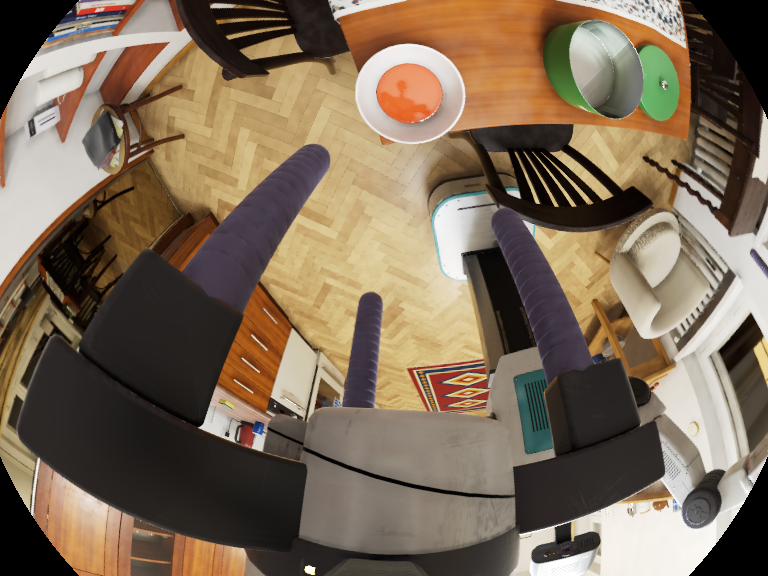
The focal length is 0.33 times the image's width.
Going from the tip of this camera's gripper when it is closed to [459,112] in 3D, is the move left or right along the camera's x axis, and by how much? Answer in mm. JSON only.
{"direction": "right", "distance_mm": 96}

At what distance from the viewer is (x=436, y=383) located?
2.820 m

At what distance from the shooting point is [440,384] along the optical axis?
284.0 centimetres

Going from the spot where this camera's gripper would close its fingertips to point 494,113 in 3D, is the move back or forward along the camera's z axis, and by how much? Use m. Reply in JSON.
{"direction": "forward", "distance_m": 0.185}

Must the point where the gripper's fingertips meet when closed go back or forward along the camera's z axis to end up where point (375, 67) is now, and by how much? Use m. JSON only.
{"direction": "forward", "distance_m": 0.123}

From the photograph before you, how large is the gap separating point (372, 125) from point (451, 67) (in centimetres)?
14.1

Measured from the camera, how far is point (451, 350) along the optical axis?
226.7cm

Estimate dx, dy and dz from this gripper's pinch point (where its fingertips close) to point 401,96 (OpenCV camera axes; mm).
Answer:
(18, -253, 165)

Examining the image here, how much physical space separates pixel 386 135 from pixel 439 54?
14.3cm

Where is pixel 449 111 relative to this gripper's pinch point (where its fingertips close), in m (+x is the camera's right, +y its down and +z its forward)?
(0.088, -0.227, 0.164)

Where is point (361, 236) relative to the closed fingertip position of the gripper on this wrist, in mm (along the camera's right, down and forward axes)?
(-138, -265, 1303)

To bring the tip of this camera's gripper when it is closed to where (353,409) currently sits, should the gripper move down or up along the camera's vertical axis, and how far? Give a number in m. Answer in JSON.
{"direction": "down", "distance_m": 0.055}

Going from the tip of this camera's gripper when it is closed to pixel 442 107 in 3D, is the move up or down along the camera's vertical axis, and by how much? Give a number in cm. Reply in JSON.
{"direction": "up", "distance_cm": 24.0}

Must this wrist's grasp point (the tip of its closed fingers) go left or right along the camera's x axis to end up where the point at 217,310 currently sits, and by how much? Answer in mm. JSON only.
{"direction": "left", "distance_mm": 38}

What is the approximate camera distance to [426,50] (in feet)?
0.735

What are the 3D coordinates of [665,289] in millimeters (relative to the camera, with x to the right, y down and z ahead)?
(1801, 10, 886)

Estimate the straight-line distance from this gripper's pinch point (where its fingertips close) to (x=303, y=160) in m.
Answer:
0.068

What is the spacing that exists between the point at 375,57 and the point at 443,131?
5.62 inches

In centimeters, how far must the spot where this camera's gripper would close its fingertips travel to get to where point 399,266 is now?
145.4

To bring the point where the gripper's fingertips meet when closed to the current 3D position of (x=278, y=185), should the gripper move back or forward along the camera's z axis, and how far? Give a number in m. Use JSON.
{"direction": "back", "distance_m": 0.071}
